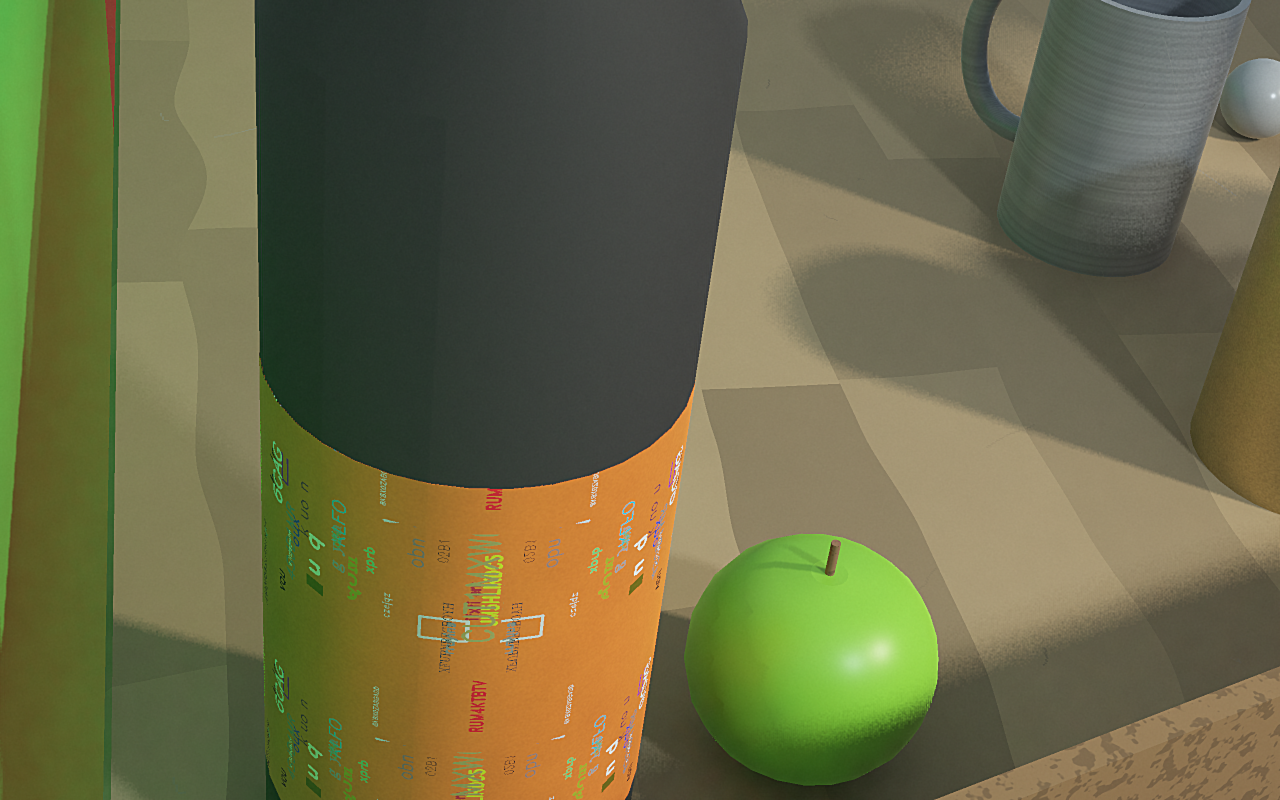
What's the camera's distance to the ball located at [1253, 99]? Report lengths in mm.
815
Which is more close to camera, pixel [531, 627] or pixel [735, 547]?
pixel [531, 627]
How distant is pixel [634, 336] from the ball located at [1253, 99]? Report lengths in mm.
528
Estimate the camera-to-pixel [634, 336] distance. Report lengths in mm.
363
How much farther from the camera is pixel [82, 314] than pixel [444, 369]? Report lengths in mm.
686
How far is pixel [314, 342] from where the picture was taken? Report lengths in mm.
365
